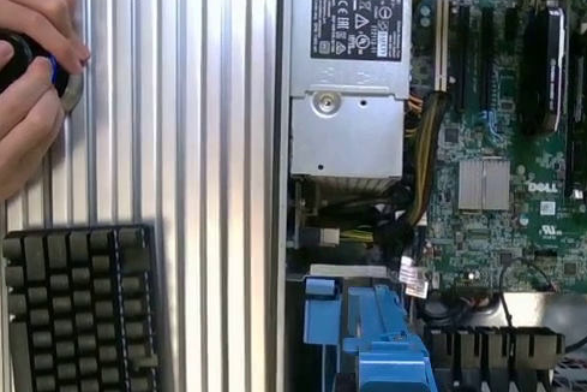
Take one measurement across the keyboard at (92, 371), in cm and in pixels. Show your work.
Real size ~ 12.1 cm
Opposite edges: (14, 379), (157, 366)
Size in the image = sqrt((157 - 14)**2 + (379 - 366)**2) = 144 px
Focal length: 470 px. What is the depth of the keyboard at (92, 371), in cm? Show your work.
Distance from the camera = focal length * real size / size in the image = 470 * 12.1 / 144 = 39.5 cm
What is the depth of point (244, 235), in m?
0.435
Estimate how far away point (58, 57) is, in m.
0.385
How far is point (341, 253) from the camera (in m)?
0.346
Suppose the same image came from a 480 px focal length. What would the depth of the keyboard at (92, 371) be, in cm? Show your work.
Distance from the camera = focal length * real size / size in the image = 480 * 12.1 / 144 = 40.3 cm
